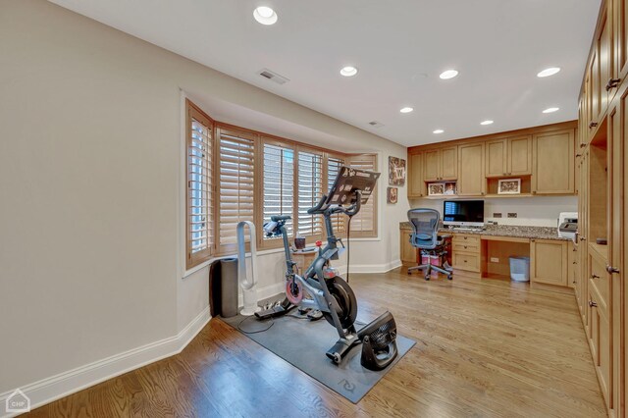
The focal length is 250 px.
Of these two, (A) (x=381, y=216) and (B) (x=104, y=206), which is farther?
(A) (x=381, y=216)

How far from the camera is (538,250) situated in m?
3.83

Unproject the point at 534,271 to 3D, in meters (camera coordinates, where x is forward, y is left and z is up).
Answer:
(3.86, -3.36, -0.95)

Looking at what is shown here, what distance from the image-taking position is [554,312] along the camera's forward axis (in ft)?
9.77

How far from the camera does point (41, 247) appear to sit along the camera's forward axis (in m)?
1.62

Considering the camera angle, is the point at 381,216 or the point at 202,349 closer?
the point at 202,349

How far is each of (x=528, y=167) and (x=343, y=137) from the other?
3.13 meters

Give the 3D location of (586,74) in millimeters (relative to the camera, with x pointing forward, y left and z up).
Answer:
(2309, -2482, 1230)

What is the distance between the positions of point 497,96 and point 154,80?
3.56 meters

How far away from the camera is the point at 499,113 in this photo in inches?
137

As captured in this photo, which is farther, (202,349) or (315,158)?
(315,158)

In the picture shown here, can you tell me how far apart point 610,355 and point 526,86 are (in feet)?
8.42

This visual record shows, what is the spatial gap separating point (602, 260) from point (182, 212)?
118 inches

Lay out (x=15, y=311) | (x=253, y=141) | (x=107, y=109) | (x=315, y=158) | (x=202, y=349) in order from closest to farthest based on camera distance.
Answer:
(x=15, y=311)
(x=107, y=109)
(x=202, y=349)
(x=253, y=141)
(x=315, y=158)

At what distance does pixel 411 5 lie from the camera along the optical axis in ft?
5.32

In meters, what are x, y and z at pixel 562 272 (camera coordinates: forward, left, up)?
(3.63, -3.57, -0.91)

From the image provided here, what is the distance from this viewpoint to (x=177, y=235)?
218 cm

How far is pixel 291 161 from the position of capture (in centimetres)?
386

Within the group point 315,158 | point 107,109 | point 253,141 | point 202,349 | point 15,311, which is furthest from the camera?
point 315,158

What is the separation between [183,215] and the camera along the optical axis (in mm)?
2270

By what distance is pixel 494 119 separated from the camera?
372 cm

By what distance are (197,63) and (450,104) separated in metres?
2.92

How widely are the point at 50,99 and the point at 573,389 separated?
13.1ft
